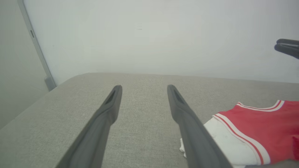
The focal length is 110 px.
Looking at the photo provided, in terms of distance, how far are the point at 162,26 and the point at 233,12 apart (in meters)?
0.320

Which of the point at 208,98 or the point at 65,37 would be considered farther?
the point at 65,37

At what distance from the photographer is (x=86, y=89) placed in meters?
0.375

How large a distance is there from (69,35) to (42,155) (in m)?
0.612

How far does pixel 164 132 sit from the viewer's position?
0.745ft

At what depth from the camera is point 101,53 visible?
0.638 meters

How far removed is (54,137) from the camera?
0.729 feet

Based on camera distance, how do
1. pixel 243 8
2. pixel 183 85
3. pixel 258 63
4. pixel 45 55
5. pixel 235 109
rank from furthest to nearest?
pixel 45 55
pixel 258 63
pixel 243 8
pixel 183 85
pixel 235 109

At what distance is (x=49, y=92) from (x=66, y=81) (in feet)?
0.278

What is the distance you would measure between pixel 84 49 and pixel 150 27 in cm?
38.3

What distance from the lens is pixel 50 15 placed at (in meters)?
0.564

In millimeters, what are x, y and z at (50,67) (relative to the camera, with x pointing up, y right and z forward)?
(86, -629, 719)

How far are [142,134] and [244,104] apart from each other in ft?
0.942

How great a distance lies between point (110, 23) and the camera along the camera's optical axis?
559 millimetres

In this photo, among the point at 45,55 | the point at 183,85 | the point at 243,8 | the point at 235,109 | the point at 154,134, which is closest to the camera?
the point at 154,134

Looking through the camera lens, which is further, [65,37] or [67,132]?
[65,37]

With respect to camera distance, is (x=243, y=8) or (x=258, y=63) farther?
(x=258, y=63)

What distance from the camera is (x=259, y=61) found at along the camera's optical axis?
1.874ft

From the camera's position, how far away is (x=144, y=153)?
0.639 ft

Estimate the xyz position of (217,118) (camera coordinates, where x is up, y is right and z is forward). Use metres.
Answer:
(-0.087, 0.157, 0.256)

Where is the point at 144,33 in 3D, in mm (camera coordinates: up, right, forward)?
(232, -17, 566)

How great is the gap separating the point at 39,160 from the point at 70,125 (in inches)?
2.96

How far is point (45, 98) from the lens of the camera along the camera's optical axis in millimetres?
345
